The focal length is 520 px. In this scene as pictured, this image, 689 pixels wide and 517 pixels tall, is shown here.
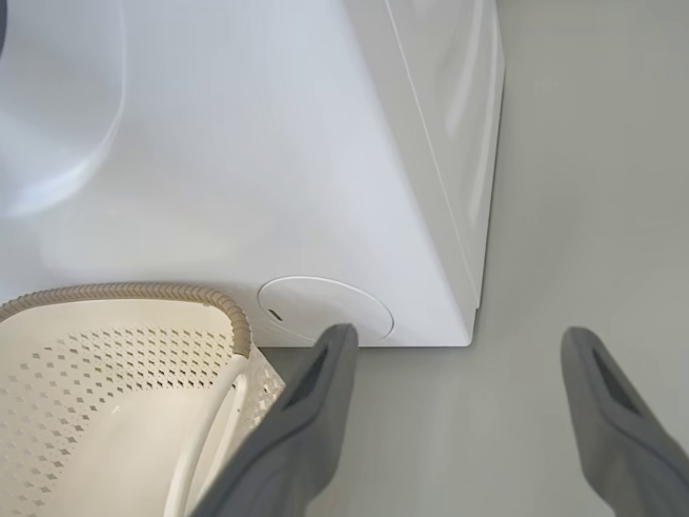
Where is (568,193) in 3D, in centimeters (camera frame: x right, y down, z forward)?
(22.3, -6.6, 48.6)

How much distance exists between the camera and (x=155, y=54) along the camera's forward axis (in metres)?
0.242

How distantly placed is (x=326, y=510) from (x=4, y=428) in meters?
0.301

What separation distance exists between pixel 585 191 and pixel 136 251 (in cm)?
39.8

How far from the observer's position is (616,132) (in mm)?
506

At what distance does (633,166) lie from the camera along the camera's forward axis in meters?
0.473

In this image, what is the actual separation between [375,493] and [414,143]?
271 millimetres

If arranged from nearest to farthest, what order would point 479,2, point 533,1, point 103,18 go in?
point 103,18, point 479,2, point 533,1

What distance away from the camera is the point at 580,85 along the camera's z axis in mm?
565

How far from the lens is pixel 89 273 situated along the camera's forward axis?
444mm

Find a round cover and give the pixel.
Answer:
(325, 310)

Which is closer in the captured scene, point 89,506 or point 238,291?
point 238,291

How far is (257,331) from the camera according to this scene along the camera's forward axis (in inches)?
18.57

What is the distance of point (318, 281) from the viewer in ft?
1.238

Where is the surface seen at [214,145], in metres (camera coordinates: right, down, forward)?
(-0.066, -0.059, 0.282)

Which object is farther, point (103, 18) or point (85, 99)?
point (85, 99)

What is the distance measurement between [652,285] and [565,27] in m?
0.412

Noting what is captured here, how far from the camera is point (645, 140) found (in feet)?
1.589
